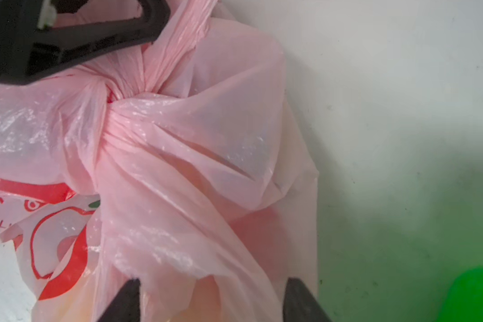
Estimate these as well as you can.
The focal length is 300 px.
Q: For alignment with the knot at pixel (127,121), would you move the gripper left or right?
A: Left!
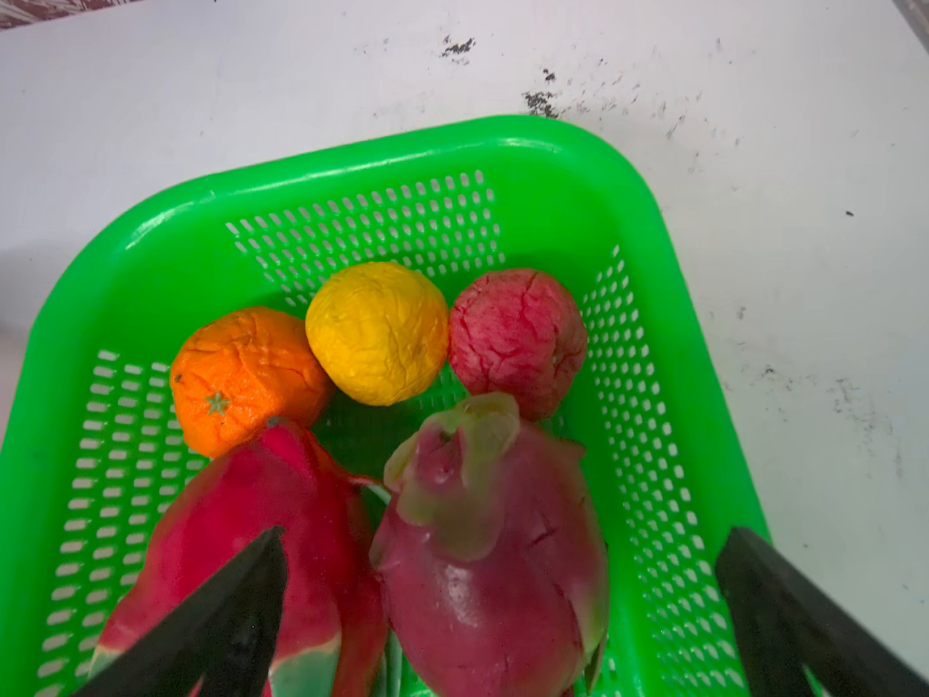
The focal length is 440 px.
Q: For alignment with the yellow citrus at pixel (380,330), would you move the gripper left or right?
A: Left!
